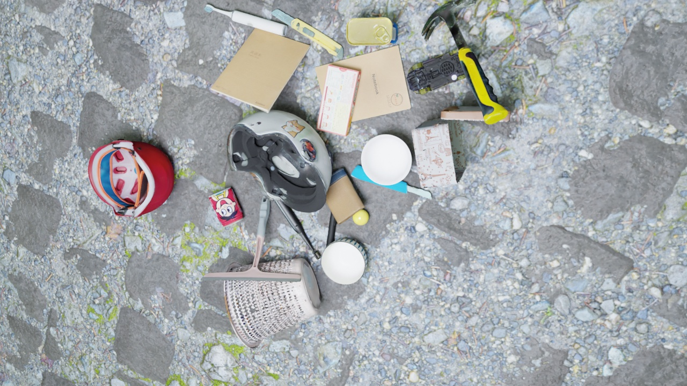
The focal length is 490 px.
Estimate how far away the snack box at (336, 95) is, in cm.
116.8
